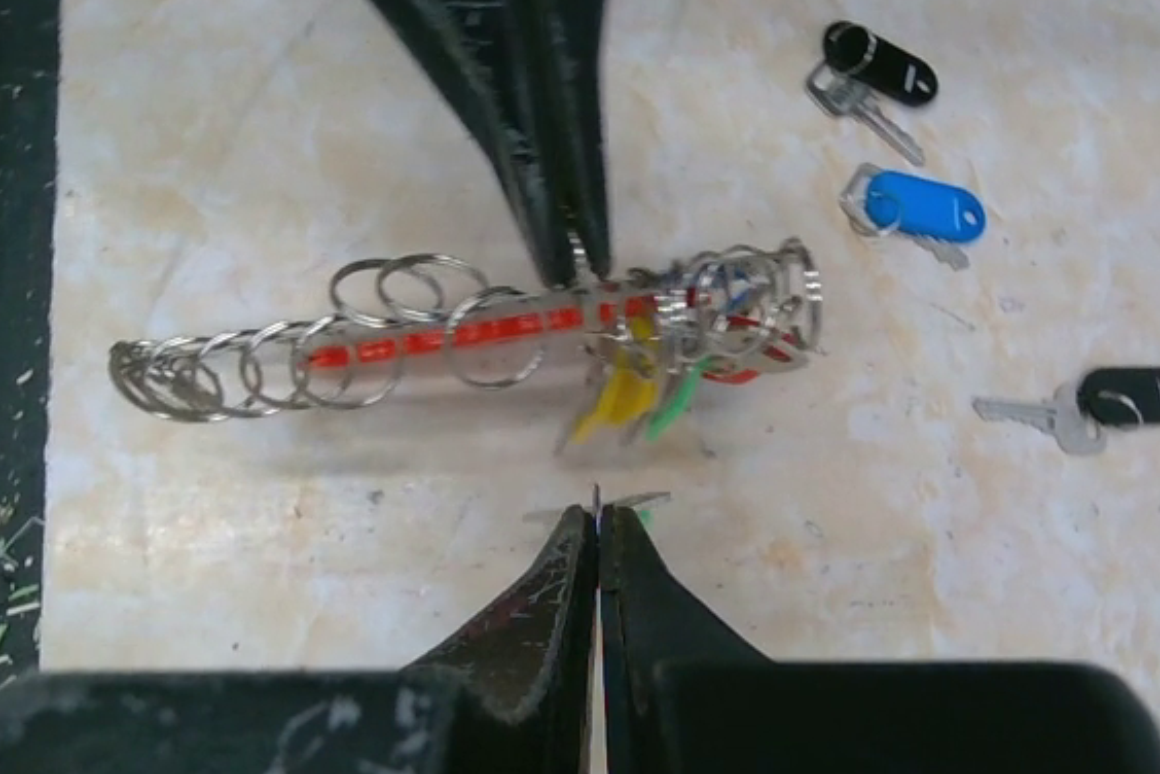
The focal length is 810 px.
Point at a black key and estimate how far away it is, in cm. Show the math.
Location: (856, 52)
Endpoints: (825, 37), (936, 91)
Span in the image = √((936 - 825)² + (91 - 37)²) = 123 px
True span ≈ 4.7 cm
Depth = focal length · true span / span in the image = 810 · 4.7 / 123 = 31.0 cm
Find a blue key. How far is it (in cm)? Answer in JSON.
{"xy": [905, 204], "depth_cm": 28.4}
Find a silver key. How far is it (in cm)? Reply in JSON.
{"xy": [1058, 416], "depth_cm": 28.7}
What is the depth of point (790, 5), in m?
0.298
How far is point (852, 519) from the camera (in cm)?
26.3
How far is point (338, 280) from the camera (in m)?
0.241
